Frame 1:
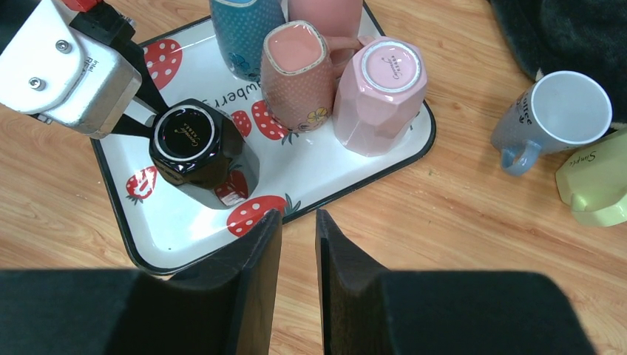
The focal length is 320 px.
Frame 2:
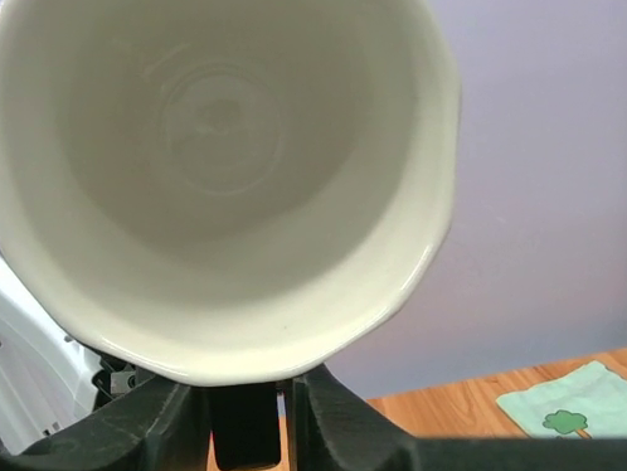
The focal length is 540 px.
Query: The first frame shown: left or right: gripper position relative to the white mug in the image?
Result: Left
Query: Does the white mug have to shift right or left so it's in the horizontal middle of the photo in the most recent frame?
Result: Right
